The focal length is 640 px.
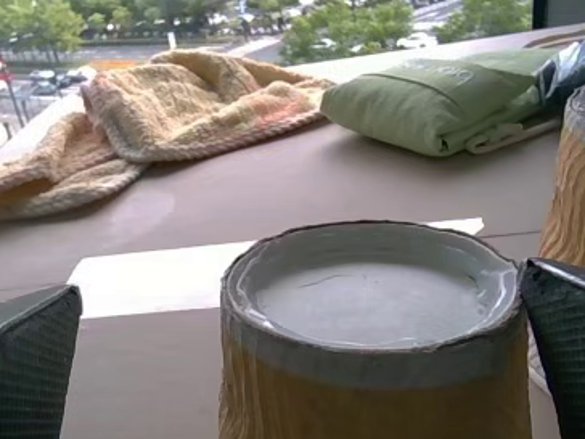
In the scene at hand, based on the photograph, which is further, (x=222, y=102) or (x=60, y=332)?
(x=222, y=102)

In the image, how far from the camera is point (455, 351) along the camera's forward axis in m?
0.09

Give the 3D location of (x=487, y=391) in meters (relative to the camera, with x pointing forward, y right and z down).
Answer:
(0.095, 0.029, 0.026)

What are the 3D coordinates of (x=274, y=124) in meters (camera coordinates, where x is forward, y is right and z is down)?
(0.509, -0.015, -0.075)

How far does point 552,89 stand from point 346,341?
1.179 ft

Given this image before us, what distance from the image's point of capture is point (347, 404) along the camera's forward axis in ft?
0.30

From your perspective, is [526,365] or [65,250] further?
[65,250]

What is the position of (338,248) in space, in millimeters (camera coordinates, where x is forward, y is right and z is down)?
(121, 9, 6)

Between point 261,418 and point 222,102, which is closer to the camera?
point 261,418

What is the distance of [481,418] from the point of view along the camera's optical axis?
0.10m

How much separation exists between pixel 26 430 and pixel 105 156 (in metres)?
0.42

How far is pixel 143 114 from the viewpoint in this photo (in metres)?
0.48

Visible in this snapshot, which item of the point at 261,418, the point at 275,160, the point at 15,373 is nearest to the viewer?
the point at 15,373

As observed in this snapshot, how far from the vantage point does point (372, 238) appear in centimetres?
12.1

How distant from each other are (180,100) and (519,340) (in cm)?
47.3

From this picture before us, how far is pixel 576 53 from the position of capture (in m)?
0.39

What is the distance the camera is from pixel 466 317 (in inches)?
3.83

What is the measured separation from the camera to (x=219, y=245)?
341 mm

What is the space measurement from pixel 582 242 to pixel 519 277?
100 mm

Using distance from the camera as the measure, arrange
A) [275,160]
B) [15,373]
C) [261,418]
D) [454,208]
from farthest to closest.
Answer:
1. [275,160]
2. [454,208]
3. [261,418]
4. [15,373]

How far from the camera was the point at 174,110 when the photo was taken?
20.67 inches

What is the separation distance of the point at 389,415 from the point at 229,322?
0.096ft
